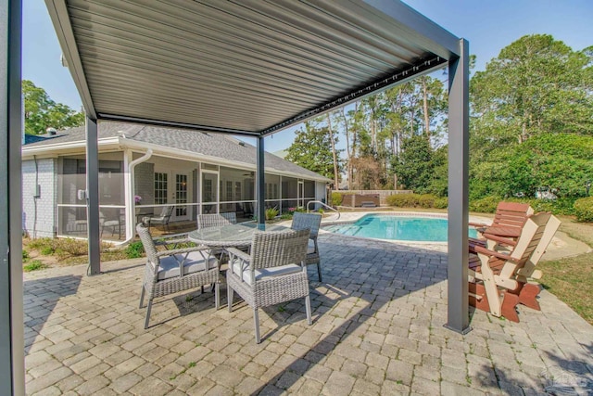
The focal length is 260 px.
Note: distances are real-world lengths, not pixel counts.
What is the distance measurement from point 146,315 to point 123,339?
0.88ft

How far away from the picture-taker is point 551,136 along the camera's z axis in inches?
547

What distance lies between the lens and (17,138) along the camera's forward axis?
1064mm

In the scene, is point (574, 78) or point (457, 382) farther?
point (574, 78)

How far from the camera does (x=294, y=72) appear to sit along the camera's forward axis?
3.34m

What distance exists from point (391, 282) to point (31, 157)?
1043 centimetres

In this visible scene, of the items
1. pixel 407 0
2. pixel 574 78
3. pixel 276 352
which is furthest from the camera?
pixel 574 78

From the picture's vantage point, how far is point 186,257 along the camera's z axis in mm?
3195

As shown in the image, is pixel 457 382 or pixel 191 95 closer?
pixel 457 382

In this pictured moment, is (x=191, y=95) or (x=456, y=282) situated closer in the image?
(x=456, y=282)

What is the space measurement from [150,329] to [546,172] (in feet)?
61.1

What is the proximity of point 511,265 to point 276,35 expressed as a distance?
3483 mm

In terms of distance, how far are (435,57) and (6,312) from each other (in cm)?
382

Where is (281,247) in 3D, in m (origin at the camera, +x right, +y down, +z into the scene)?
(-0.16, 0.51, 2.71)

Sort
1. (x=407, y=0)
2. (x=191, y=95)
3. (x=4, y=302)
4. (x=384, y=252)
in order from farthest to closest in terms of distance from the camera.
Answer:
(x=384, y=252) → (x=191, y=95) → (x=407, y=0) → (x=4, y=302)

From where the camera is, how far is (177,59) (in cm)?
297

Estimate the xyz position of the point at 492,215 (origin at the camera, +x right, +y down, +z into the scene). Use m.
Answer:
(11.04, 0.99, 14.72)

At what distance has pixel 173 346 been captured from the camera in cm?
245

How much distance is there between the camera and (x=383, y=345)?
2.45 meters

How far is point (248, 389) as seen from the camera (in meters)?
1.91

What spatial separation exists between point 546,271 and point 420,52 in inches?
184

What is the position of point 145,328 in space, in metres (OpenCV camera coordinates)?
(-1.59, 1.37, 2.75)

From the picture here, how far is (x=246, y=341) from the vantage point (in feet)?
8.29
